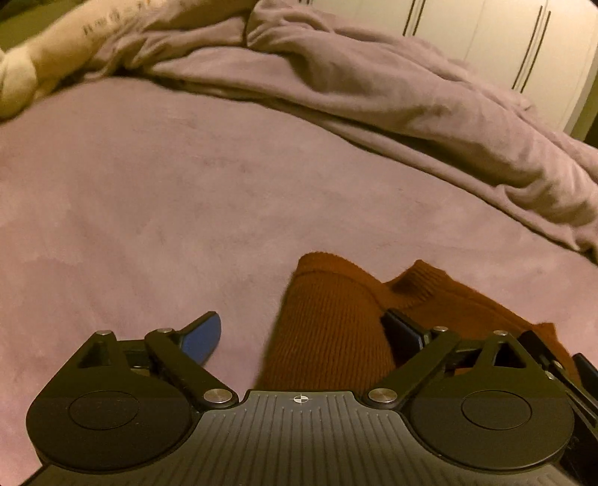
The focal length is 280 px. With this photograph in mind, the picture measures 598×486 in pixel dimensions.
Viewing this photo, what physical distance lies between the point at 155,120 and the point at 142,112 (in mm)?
46

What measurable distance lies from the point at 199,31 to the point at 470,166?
1.626ft

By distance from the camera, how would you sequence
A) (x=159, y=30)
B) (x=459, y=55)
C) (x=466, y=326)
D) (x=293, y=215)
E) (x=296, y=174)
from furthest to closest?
(x=459, y=55)
(x=159, y=30)
(x=296, y=174)
(x=293, y=215)
(x=466, y=326)

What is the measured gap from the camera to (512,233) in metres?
0.257

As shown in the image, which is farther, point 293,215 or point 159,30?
point 159,30

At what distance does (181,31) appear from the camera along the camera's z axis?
370 millimetres

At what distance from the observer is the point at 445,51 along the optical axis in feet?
4.234

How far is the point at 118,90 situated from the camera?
1.167 ft

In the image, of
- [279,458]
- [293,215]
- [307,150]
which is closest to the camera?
[279,458]

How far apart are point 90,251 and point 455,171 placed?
38.2 centimetres

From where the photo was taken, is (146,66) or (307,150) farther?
(146,66)

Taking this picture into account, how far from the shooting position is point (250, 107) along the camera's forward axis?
0.341 meters

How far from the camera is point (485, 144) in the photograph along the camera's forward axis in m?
0.275

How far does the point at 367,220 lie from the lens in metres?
0.225

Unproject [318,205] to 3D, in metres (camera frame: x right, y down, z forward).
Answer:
(0.015, -0.033, 0.228)

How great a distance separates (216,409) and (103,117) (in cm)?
41.1

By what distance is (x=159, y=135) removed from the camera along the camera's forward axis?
268mm

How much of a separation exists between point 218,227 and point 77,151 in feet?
0.728

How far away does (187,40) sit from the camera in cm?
36.4

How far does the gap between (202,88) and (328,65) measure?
197 millimetres

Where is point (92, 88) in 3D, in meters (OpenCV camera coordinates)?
(-0.402, -0.306, 0.361)

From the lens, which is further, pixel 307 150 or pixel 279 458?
pixel 307 150

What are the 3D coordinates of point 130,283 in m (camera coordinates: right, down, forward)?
(-0.106, 0.023, 0.151)
